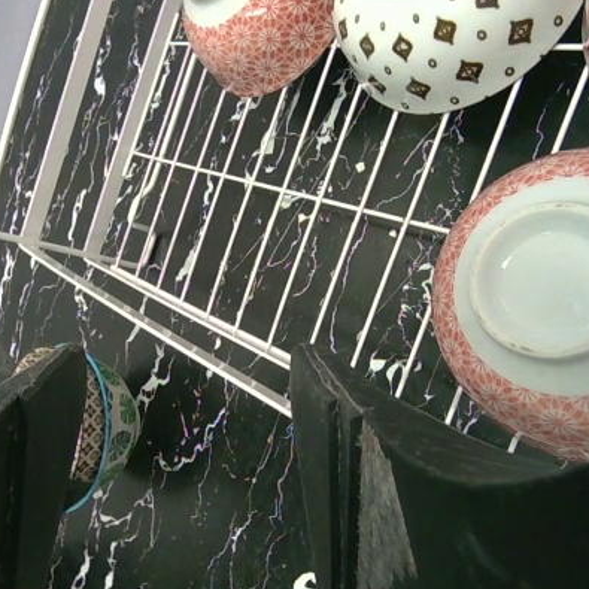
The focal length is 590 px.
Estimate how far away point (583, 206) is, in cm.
17.3
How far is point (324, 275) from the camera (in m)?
0.359
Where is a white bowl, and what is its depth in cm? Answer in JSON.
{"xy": [449, 9], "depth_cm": 22.9}
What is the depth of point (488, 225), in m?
0.202
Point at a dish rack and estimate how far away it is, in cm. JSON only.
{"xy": [251, 228], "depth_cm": 40.7}
